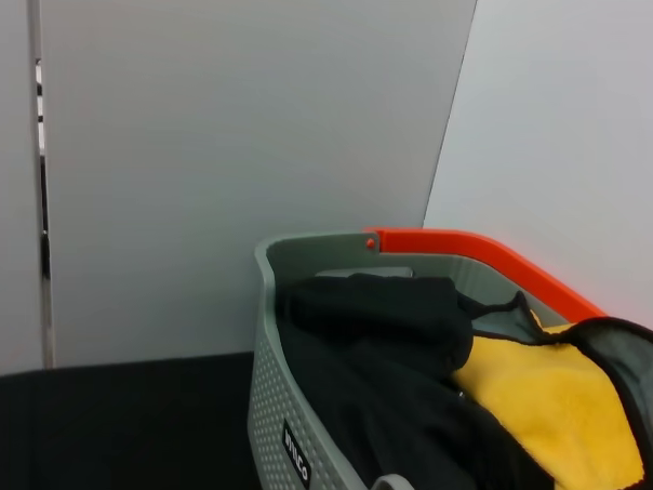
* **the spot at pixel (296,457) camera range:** 474mm
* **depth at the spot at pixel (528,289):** 623mm
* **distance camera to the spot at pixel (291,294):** 516mm
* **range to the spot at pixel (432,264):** 677mm
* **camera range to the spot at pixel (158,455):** 605mm
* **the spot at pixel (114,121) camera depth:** 592mm
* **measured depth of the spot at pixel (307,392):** 443mm
